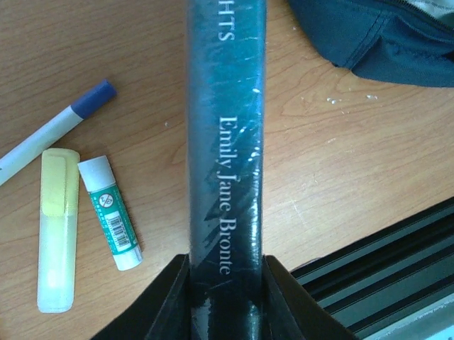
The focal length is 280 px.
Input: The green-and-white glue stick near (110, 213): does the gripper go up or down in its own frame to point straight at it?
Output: down
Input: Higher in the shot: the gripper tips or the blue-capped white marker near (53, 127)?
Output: the blue-capped white marker near (53, 127)
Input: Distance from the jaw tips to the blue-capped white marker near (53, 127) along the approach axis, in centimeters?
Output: about 11.0 centimeters
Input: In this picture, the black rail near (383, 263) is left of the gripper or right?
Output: right
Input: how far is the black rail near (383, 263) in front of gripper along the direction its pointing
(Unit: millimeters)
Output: about 124 millimeters
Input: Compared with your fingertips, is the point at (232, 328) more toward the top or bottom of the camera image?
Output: bottom
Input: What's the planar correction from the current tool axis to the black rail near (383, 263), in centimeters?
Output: 14.5 centimeters right, then 11.2 centimeters down
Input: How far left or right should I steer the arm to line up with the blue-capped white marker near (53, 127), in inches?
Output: 4.6 inches left
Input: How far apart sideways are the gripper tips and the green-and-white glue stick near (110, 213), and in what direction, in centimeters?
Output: 8.0 centimeters left
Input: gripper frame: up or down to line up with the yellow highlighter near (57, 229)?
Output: down
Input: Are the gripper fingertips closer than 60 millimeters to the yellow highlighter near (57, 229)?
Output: no
